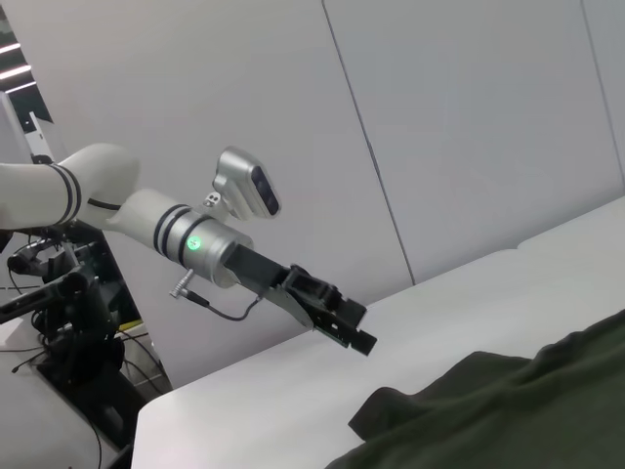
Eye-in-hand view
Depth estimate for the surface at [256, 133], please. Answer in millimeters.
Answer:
830 mm.
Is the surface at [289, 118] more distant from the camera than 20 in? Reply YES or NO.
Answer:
YES.
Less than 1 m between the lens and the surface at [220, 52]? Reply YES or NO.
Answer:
YES.
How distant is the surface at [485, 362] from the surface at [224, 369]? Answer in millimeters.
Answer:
396 mm.
